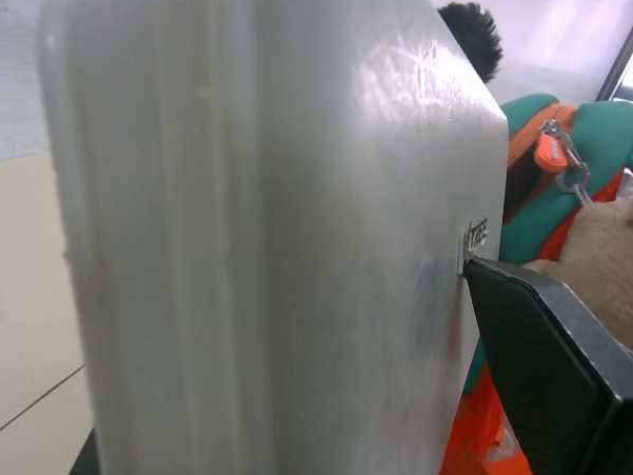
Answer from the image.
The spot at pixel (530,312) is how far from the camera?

7.1 cm or so.

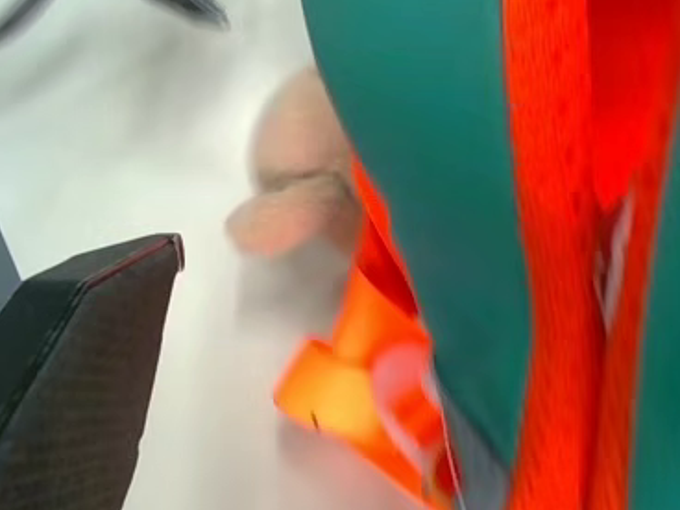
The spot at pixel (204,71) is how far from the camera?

36.3 cm or so.

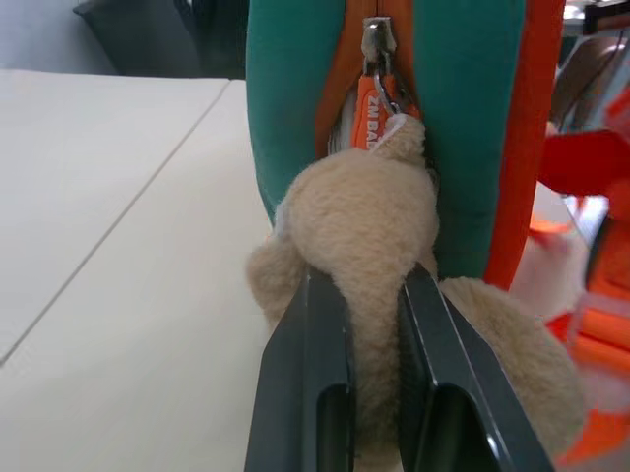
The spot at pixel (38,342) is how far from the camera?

25.6 cm or so.

